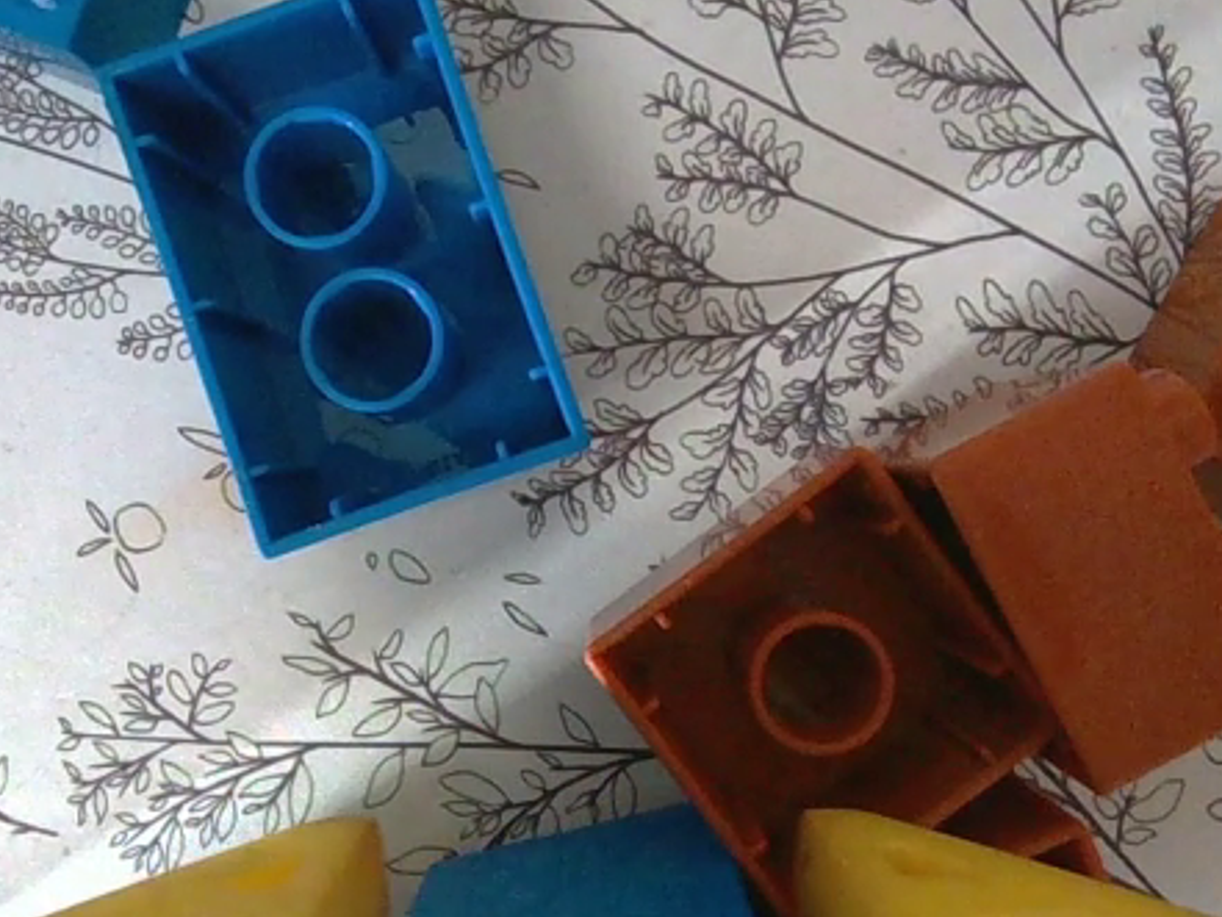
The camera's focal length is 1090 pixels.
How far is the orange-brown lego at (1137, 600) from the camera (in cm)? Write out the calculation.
Physical size: about 3.1 cm
Edge pixels: (1034, 405), (1209, 735)
Size in pixels = sqrt((1209 - 1034)^2 + (735 - 405)^2) = 374 px
Distance from the camera = focal length * physical size / size in pixels = 1090 * 3.1 / 374 = 9.0 cm
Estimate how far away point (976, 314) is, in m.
0.120
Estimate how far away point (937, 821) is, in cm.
9.6
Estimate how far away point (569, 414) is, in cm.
9.7
